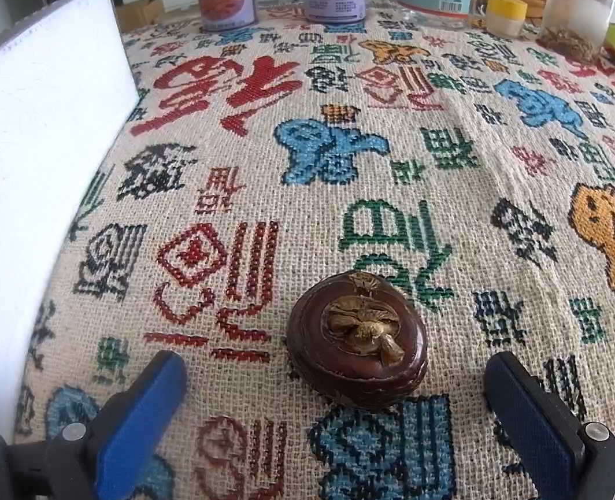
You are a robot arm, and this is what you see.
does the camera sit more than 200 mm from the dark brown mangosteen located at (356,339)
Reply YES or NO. NO
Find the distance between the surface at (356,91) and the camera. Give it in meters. 0.218 m
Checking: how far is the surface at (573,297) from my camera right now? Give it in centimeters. 11.9 cm
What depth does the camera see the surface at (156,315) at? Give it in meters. 0.129 m
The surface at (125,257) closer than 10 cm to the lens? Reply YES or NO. NO
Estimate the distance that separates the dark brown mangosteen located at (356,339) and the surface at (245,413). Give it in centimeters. 4.5 cm
